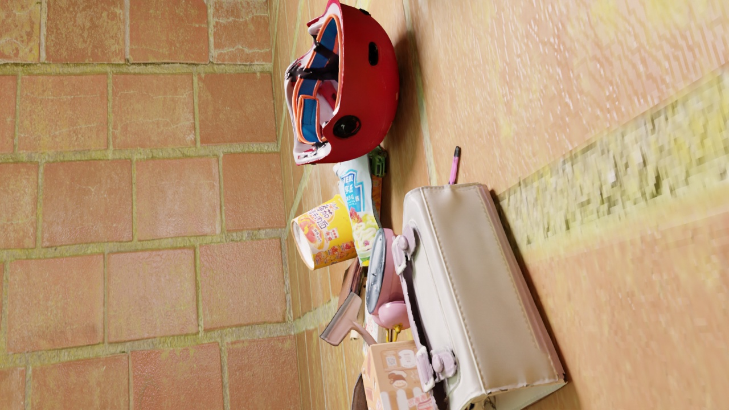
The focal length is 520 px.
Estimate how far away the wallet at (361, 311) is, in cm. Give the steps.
Endpoints: (366, 277), (352, 340)
Physical size: about 12.5 cm
Size in pixels = sqrt((366 - 352)^2 + (340 - 277)^2) = 65 px
Distance = focal length * physical size / size in pixels = 520 * 12.5 / 65 = 100.0 cm
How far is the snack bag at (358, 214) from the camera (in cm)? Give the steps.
Endpoints: (339, 162), (368, 265)
Physical size: about 17.8 cm
Size in pixels = sqrt((368 - 339)^2 + (265 - 162)^2) = 107 px
Distance = focal length * physical size / size in pixels = 520 * 17.8 / 107 = 86.5 cm
